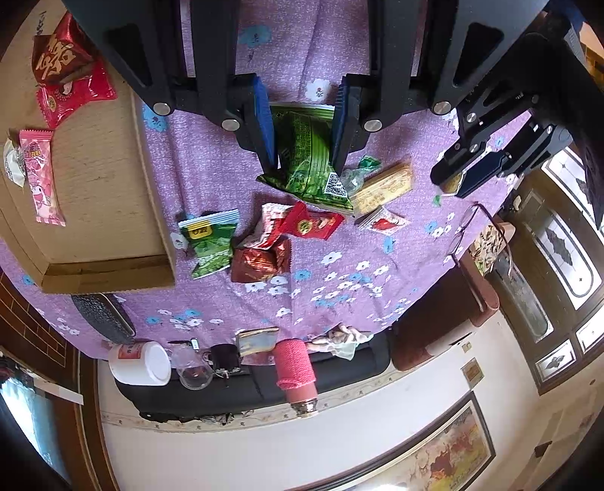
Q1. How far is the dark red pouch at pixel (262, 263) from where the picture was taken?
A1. Around 8.6 inches

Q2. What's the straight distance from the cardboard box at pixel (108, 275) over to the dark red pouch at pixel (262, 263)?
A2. Around 6.6 inches

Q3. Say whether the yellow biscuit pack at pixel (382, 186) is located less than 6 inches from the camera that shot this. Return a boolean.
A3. False

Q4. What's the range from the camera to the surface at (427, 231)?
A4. Around 12.8 inches

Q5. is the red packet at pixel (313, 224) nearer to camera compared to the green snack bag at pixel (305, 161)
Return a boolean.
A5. False

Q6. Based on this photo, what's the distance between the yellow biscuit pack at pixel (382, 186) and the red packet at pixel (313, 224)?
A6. Around 3.2 inches

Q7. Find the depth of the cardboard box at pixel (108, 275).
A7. Around 6.7 inches

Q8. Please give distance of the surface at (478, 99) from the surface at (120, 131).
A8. Around 8.8 inches

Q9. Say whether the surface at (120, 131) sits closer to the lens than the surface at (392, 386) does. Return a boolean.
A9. True

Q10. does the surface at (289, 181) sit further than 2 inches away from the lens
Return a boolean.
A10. True

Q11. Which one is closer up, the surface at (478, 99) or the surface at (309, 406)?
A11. The surface at (478, 99)

